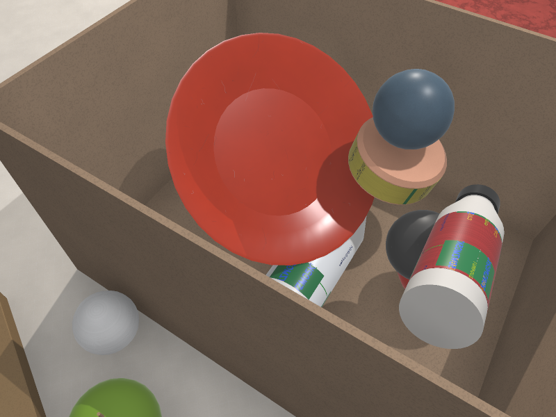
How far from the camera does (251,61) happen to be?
41.6cm

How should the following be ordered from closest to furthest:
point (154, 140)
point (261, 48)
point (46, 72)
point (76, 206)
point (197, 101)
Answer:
point (76, 206), point (46, 72), point (197, 101), point (261, 48), point (154, 140)

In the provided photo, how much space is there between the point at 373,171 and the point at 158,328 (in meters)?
0.252

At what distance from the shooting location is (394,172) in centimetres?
38.9

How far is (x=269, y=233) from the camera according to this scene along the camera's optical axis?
1.350 feet

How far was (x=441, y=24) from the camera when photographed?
1.284ft

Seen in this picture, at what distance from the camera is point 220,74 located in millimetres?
402

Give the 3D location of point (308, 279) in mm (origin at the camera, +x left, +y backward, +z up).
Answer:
(-27, -404, -63)

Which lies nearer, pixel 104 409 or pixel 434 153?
pixel 104 409

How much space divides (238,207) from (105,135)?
0.140 metres

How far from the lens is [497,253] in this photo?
275 millimetres

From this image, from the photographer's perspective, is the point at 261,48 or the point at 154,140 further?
the point at 154,140

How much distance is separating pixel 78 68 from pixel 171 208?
7.83 inches

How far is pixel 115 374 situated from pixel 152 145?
0.230m

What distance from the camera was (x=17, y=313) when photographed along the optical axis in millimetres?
445

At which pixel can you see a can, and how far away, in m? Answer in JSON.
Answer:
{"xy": [395, 167], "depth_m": 0.392}

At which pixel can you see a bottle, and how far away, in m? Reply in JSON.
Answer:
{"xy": [456, 272], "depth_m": 0.242}

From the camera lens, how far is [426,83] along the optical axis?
13.97 inches

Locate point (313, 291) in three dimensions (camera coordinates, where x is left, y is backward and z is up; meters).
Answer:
(-0.031, -0.403, -0.074)

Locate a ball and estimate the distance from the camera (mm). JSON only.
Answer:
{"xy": [413, 109], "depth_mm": 353}

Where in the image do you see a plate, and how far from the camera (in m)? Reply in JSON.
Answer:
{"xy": [268, 149], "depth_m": 0.425}
